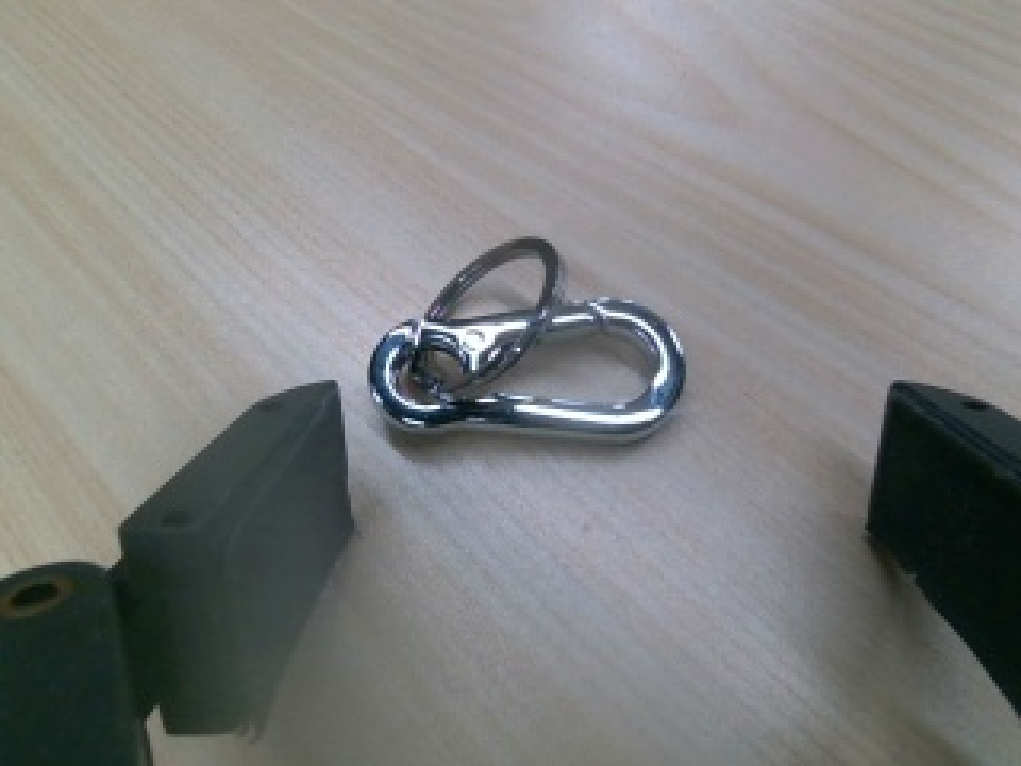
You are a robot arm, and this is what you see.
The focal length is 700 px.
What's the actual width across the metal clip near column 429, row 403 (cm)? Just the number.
4.7
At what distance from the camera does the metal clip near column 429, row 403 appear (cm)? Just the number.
10.9
